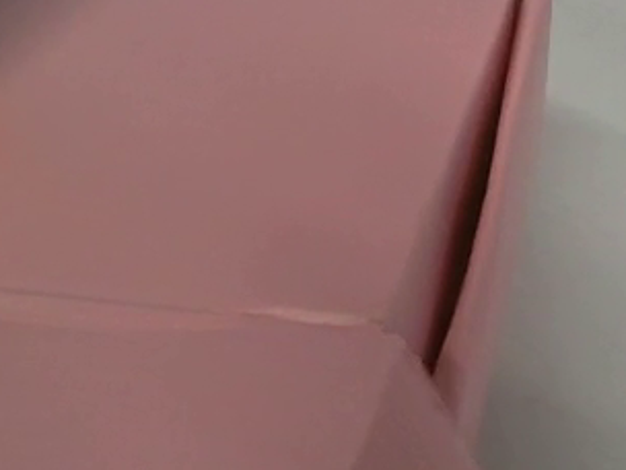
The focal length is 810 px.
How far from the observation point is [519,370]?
0.192 meters

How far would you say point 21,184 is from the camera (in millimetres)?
122

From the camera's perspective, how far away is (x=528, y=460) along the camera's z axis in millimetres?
179

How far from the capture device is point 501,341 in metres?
0.196

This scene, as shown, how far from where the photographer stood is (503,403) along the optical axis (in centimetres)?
18.7

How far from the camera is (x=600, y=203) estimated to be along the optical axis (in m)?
0.220

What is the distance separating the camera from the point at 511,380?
0.190 metres
